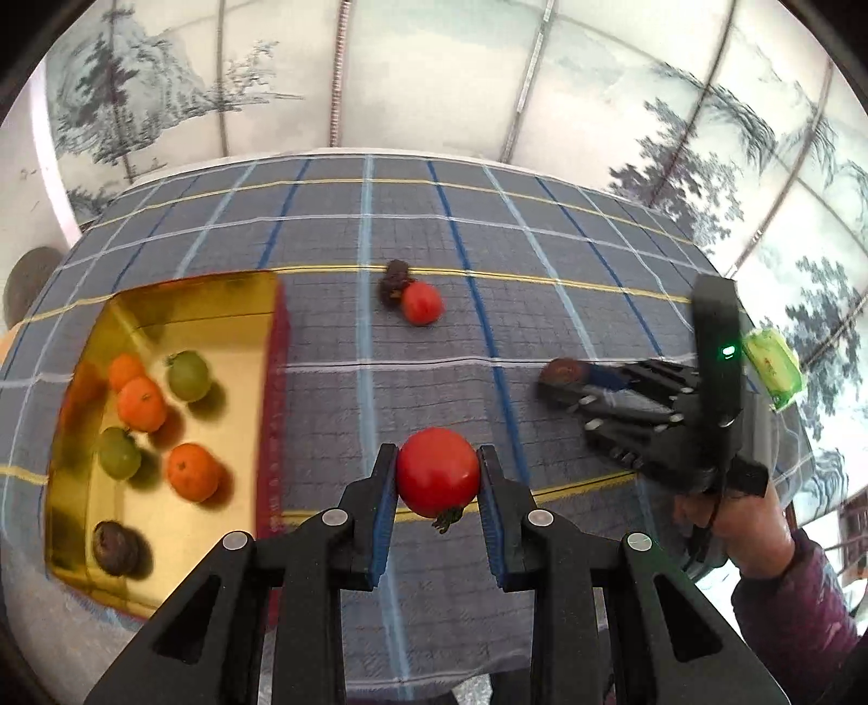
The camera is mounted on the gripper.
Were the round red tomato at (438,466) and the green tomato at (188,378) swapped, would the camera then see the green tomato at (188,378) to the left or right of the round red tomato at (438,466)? right
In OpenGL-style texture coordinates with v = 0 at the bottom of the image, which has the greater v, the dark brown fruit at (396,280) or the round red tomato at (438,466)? the dark brown fruit
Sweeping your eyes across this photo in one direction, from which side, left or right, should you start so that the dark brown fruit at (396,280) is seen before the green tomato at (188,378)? right
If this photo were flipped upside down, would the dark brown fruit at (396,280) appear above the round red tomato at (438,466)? no
